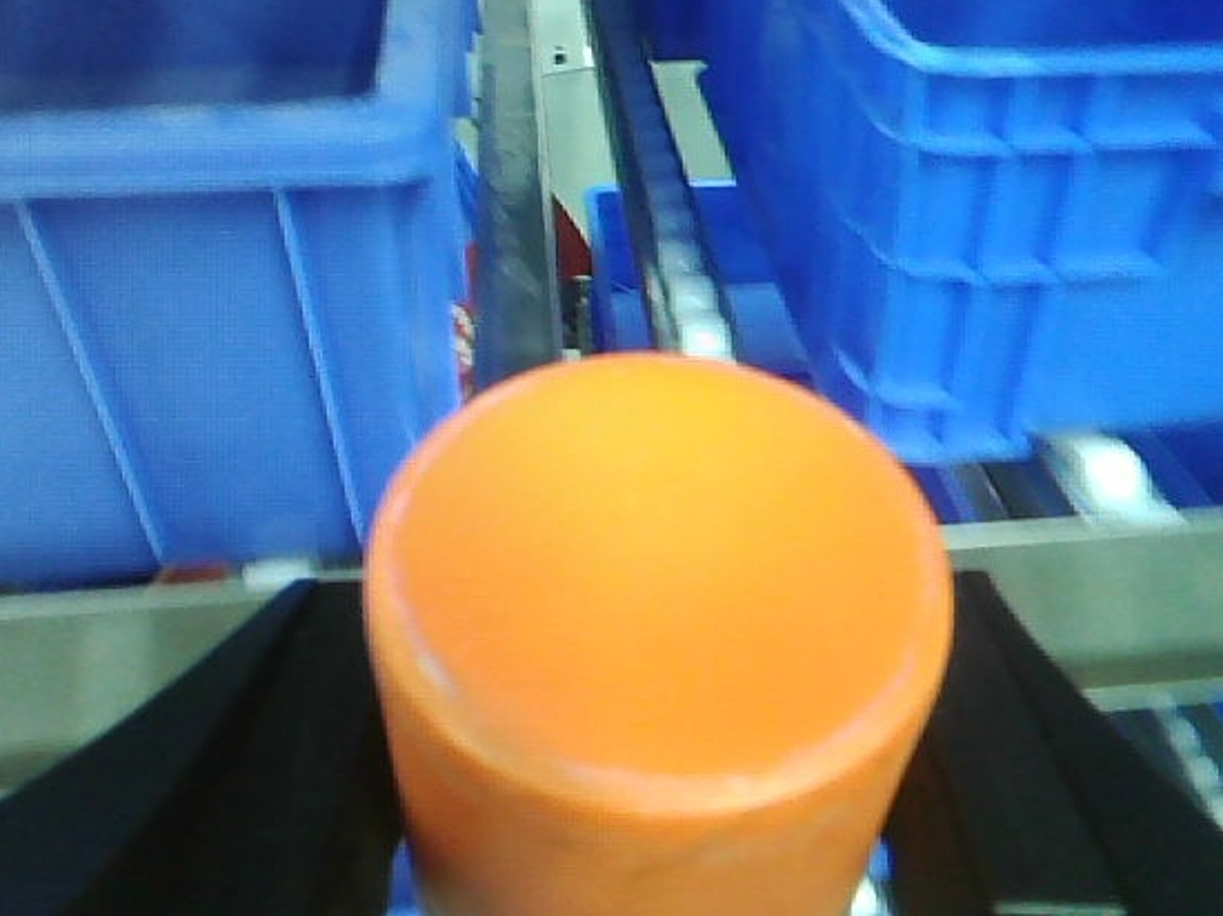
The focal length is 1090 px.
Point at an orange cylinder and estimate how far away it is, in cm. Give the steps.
Pixel: (659, 585)
Edges: (365, 634), (952, 634)
Apparent span = 952 - 365 = 587 px
Physical span ≈ 4.4 cm
Distance = focal length · physical span / apparent span = 1090 · 4.4 / 587 = 8.2 cm
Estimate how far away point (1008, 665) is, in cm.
8.9
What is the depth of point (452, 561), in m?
0.082
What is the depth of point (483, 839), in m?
0.077
